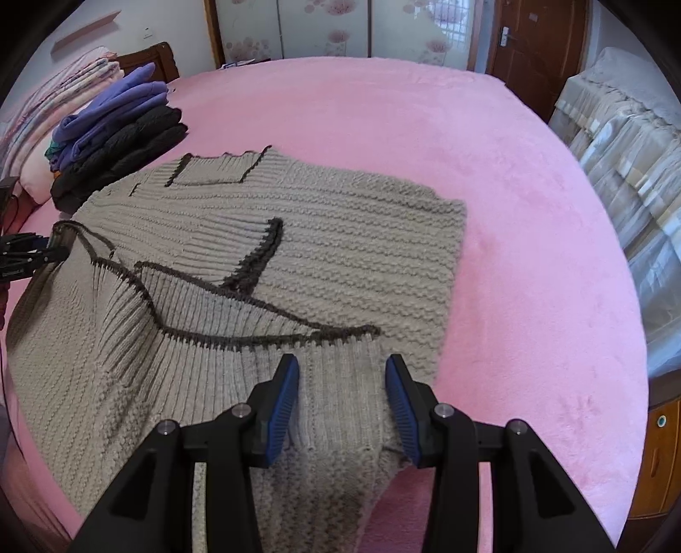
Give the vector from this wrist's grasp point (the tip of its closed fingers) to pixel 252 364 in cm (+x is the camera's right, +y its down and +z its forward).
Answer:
(-4.9, 0.2, 0.1)

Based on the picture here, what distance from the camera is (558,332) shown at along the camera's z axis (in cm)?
14.7

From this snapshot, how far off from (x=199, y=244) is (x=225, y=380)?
0.403ft

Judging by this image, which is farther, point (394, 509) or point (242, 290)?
point (242, 290)

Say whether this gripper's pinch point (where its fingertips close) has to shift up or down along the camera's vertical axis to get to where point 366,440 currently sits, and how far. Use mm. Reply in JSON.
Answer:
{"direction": "down", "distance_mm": 28}

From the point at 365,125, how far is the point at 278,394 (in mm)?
370

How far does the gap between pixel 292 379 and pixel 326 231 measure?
119mm

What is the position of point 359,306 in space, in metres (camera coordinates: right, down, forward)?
(0.010, 0.008, 0.152)

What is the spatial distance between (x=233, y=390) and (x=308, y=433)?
0.158 ft

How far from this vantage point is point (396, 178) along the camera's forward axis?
0.211 metres

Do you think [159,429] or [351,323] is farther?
[351,323]

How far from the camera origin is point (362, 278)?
0.535 feet

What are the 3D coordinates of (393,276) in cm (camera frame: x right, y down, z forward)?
(3.3, -1.1, 16.2)

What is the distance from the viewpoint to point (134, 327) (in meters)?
0.122

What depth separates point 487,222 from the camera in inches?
8.02

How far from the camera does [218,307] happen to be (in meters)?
0.148

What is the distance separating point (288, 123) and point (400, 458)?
43.6cm

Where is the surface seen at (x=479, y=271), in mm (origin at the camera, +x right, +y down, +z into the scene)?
(105, -17, 177)

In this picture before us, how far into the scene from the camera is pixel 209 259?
181 millimetres

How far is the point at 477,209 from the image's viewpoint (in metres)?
0.214

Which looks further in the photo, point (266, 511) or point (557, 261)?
point (557, 261)

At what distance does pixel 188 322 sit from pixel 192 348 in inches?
0.72

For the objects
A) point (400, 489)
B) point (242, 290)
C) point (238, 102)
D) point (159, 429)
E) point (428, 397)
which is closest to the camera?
point (159, 429)

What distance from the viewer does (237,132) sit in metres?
0.349

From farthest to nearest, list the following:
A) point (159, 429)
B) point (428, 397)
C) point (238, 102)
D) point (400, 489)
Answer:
point (238, 102) > point (400, 489) > point (428, 397) > point (159, 429)

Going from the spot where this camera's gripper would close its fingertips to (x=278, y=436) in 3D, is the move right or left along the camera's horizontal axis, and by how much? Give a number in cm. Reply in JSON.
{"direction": "left", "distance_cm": 2.2}

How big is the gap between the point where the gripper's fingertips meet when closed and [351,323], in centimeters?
2.5
